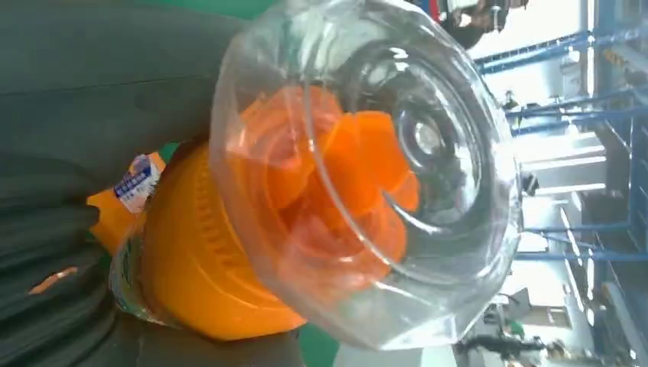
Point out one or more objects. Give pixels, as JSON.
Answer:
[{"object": "clear cap", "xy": [367, 176]}]

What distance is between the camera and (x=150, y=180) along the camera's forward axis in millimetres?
306
